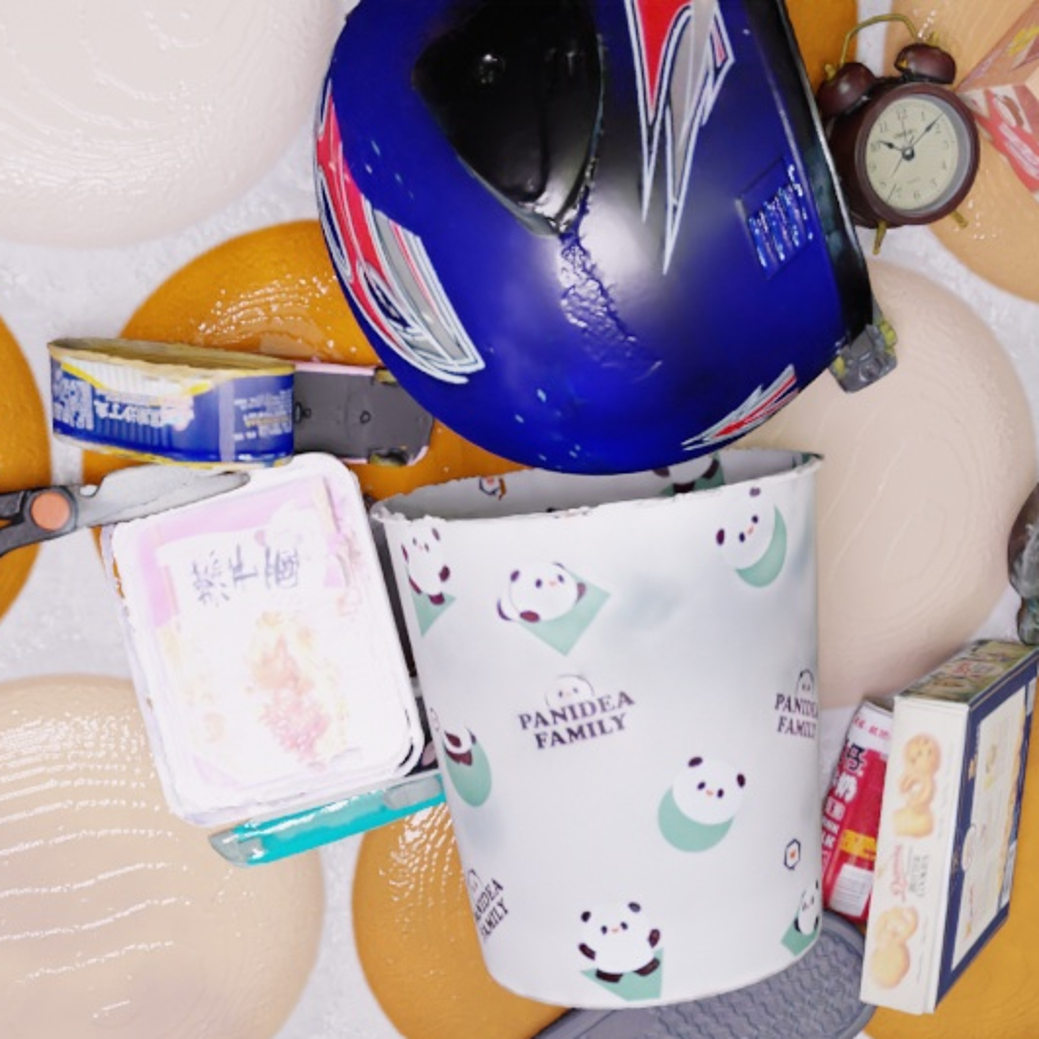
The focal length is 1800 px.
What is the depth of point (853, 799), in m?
1.07
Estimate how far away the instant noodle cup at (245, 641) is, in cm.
94.0
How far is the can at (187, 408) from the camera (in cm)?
88.6
